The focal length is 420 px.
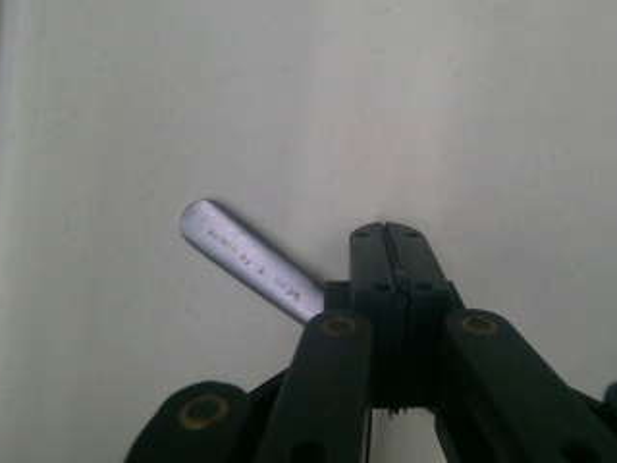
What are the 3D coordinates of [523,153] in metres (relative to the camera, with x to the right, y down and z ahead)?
(0.055, -0.020, 0.103)

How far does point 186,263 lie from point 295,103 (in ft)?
0.174

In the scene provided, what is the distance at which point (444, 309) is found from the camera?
72 millimetres

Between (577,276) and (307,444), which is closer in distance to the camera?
(307,444)

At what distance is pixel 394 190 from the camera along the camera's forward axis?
0.358 feet

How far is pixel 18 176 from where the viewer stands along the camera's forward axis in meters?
0.126

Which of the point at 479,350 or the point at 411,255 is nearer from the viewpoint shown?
the point at 479,350

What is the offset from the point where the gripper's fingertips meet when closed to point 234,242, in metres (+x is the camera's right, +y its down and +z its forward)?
(-0.039, -0.004, 0.004)

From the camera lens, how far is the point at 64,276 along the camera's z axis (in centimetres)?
12.5

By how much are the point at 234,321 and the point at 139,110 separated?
0.064 m

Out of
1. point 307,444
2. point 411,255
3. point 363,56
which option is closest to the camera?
point 307,444

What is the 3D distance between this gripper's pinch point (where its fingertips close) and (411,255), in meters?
0.028

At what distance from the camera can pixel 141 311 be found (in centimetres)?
12.2

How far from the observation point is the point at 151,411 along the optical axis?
0.123 meters

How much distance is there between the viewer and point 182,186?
118 mm

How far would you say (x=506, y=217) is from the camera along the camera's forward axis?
0.104 m

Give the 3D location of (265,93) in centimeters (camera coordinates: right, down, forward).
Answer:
(-1.1, -3.7, 11.4)

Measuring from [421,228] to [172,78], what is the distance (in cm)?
7.9

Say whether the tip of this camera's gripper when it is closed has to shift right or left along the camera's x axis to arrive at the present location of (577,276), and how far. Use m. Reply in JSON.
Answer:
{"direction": "right", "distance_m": 0.050}

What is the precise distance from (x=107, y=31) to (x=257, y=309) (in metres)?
0.087

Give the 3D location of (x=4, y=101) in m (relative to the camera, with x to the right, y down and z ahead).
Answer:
(-0.084, -0.036, 0.124)

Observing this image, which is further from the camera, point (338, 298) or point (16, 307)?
point (16, 307)

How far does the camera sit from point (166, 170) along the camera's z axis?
11.9 centimetres

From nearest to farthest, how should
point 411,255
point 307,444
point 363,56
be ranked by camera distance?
point 307,444
point 411,255
point 363,56

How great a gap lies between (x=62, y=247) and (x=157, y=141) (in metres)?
0.041

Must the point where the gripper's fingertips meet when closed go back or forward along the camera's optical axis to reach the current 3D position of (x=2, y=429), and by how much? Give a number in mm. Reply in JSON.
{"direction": "forward", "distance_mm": 19}
